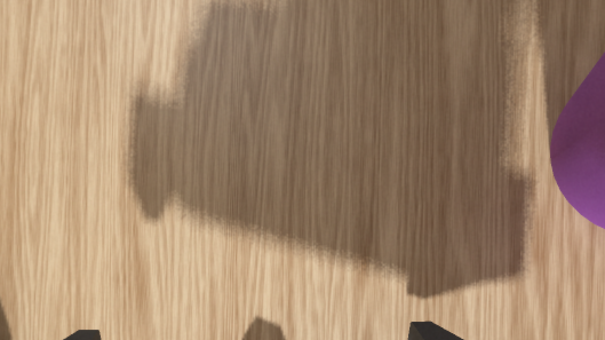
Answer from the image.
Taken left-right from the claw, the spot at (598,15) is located 12.1 centimeters right.
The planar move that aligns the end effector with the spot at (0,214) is 12.4 centimeters left and 1.4 centimeters up.
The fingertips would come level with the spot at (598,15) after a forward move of 4.6 centimeters.
